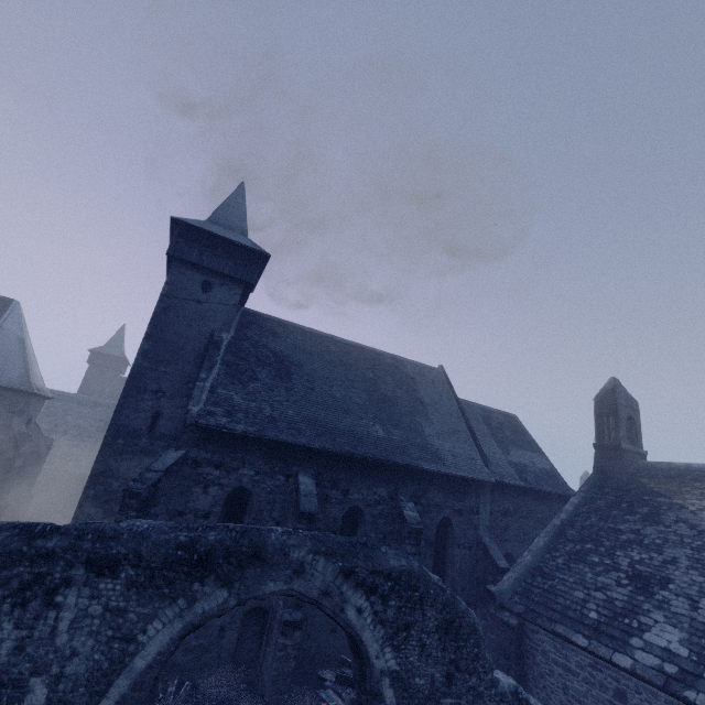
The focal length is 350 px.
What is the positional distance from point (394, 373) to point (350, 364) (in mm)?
2726

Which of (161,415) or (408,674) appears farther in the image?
(161,415)

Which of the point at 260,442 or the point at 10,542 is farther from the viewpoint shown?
the point at 260,442

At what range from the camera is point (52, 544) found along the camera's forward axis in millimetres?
6789

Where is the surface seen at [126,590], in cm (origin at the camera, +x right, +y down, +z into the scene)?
(-450, 474, 701)

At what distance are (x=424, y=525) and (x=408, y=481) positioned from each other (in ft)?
6.16

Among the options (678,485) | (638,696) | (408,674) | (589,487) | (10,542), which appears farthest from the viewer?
(589,487)

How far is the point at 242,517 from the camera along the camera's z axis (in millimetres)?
12039

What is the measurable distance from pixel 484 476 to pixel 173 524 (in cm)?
1299

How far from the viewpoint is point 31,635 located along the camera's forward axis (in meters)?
6.37

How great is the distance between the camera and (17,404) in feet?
57.4

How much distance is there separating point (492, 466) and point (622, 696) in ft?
28.8

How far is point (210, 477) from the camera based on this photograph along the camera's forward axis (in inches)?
458

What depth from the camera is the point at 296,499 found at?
1191 centimetres

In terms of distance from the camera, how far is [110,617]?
22.5 ft

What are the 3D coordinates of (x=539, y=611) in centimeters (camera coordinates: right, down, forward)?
(636, 884, 1202)

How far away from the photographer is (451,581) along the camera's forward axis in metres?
14.5

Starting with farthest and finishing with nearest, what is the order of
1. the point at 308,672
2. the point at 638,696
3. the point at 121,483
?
the point at 121,483, the point at 308,672, the point at 638,696

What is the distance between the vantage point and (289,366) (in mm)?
15859

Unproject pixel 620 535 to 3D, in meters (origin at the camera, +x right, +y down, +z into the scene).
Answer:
(9.94, 6.80, 13.06)

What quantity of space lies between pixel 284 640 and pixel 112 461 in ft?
27.3

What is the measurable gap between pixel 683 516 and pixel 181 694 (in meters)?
16.9
